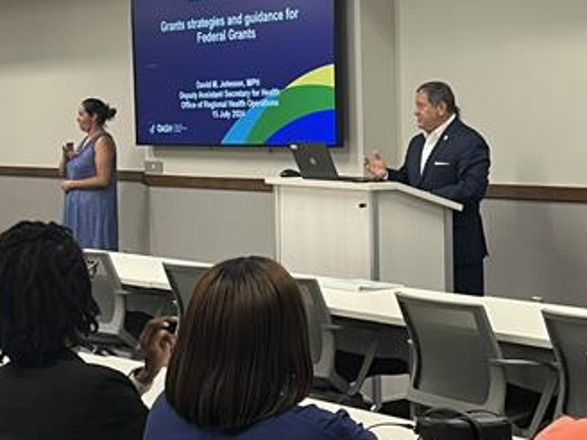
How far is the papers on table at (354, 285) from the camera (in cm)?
559.4
